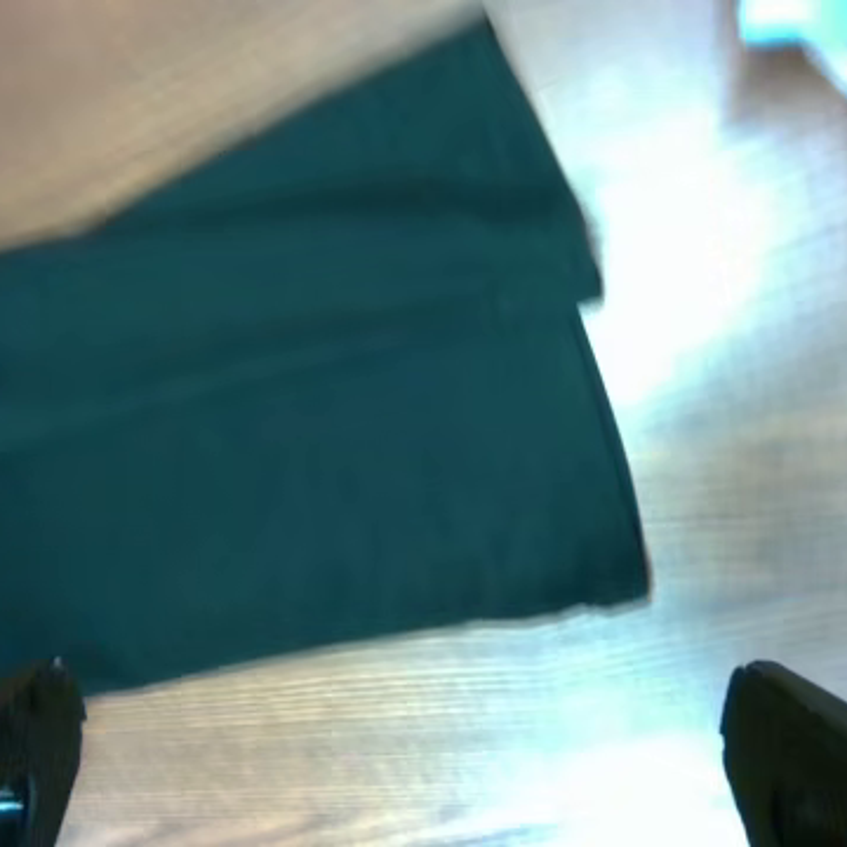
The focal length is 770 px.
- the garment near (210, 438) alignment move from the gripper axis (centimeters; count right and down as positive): -10.5, 11.0
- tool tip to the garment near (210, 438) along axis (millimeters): 299
